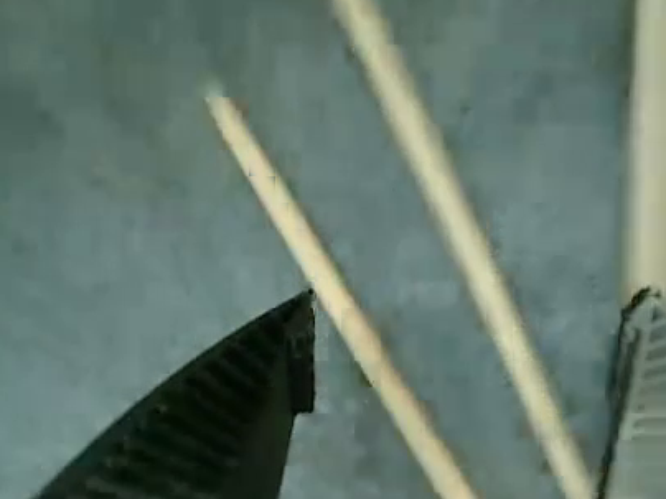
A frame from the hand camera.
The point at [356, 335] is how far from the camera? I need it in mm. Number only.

133

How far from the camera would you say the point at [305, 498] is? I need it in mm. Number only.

143

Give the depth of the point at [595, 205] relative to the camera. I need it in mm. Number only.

120

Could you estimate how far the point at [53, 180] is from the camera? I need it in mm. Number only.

134

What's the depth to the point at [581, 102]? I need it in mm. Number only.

116

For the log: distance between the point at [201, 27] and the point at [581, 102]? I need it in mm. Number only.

63

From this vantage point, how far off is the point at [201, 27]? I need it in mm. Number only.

123

